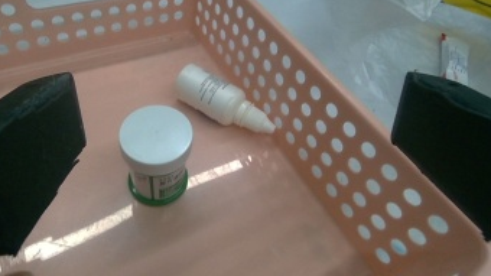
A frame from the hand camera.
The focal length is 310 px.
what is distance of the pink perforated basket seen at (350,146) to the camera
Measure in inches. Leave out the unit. 7.0
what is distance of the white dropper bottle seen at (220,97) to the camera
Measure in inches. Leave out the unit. 9.1
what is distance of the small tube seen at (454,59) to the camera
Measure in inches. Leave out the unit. 13.0
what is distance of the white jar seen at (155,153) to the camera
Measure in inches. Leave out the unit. 6.5
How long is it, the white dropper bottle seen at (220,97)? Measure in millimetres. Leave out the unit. 83
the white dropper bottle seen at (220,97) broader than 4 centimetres Nope.
